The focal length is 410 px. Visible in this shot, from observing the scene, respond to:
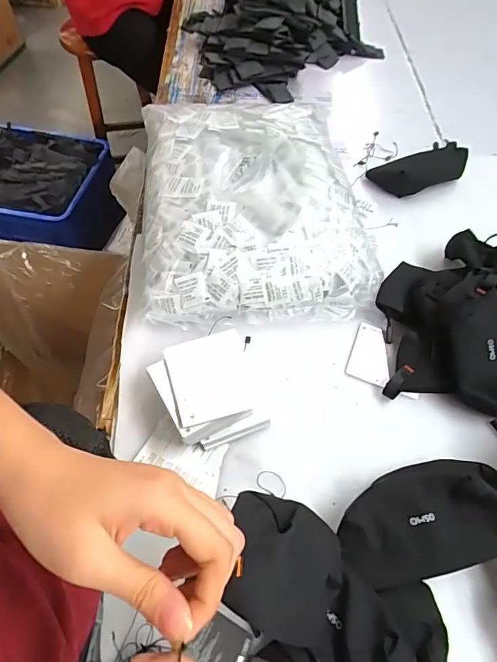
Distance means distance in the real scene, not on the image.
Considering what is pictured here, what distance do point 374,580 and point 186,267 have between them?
1.414 feet

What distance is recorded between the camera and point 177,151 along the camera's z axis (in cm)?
65.6

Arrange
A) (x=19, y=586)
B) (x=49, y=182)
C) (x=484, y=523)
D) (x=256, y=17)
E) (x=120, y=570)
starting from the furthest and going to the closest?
(x=49, y=182) > (x=256, y=17) > (x=484, y=523) > (x=19, y=586) > (x=120, y=570)

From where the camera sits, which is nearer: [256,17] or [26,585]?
[26,585]

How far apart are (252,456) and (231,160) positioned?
447 millimetres

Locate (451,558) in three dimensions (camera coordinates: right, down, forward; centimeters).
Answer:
(21.0, 23.5, 42.6)

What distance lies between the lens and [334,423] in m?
0.543

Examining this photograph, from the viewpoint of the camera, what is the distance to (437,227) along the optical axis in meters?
0.775

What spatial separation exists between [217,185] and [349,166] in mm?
361

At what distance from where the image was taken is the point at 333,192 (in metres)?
0.657

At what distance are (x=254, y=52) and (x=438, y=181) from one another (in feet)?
1.734

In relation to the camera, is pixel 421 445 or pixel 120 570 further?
pixel 421 445

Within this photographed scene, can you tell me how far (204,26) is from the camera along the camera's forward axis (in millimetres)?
1086

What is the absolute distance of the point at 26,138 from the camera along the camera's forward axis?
153.8 cm

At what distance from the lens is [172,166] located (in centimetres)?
65.5

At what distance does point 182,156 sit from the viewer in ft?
2.126

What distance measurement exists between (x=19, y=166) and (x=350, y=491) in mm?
1515

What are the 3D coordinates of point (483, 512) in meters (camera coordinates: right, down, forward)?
(0.249, 0.192, 0.435)

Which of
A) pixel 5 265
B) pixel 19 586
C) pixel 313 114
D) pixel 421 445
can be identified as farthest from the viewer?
pixel 5 265

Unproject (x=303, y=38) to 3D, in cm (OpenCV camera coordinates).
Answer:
(13.7, -72.5, 101.7)

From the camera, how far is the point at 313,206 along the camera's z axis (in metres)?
0.637

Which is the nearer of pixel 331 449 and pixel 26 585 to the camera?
pixel 26 585

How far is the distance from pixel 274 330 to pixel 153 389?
7.41 inches
